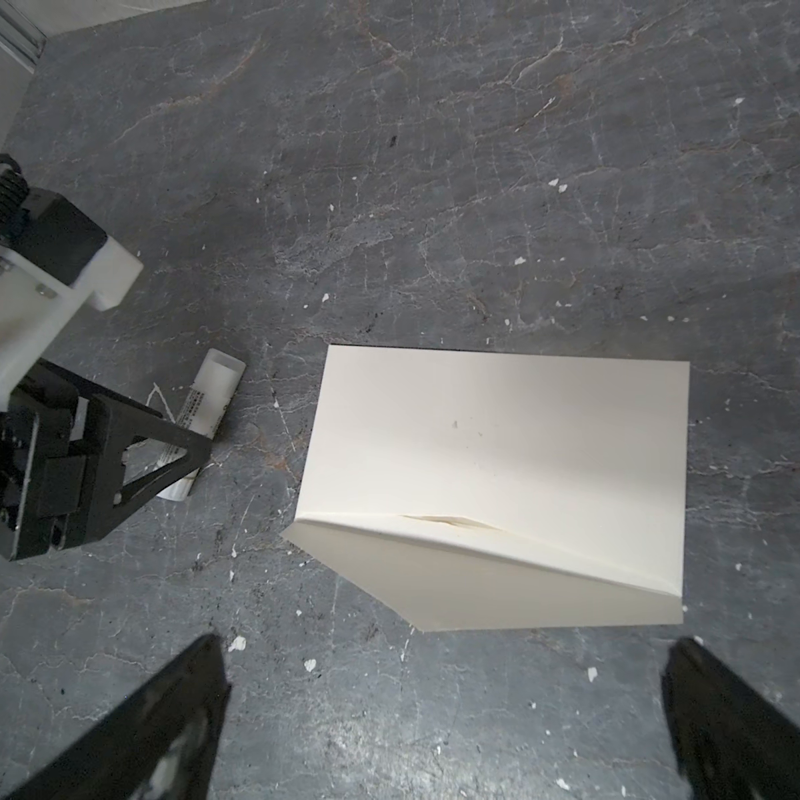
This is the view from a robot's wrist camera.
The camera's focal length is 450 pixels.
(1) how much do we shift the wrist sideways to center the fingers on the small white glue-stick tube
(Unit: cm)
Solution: Left 15.0 centimetres
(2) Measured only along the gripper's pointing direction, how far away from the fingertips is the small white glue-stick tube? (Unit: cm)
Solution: 21.9 centimetres
